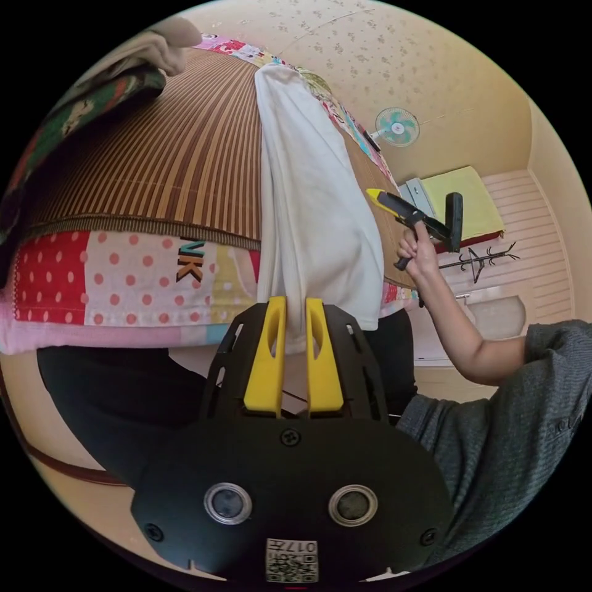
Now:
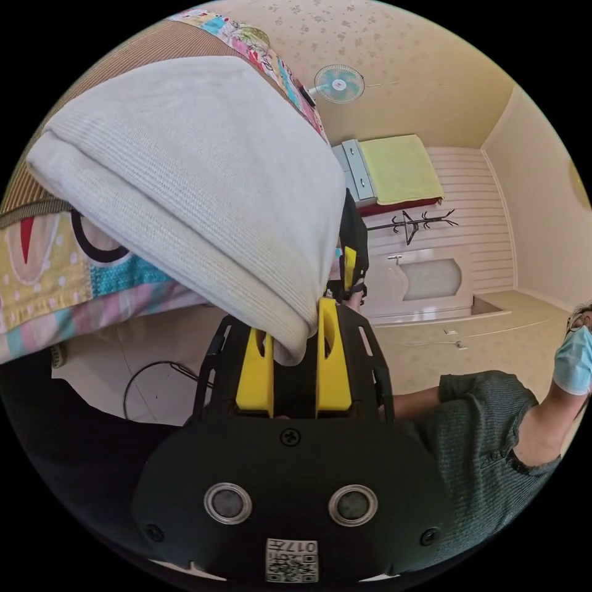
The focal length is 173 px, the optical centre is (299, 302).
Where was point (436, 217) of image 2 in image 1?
[500, 252]
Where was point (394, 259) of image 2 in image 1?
[463, 299]
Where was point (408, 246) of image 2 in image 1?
[475, 284]
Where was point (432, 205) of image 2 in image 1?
[495, 239]
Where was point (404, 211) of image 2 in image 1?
[470, 247]
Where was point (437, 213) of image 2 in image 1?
[500, 247]
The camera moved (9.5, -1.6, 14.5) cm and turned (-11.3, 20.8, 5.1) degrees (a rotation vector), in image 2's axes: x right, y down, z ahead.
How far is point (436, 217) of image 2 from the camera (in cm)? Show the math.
Same point in image 1: (500, 252)
Lens distortion: too large to triangulate
Depth by eye ≈ 176.7 cm
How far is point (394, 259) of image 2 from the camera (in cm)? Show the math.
Same point in image 1: (463, 299)
Lens distortion: too large to triangulate
Depth by eye ≈ 226.6 cm
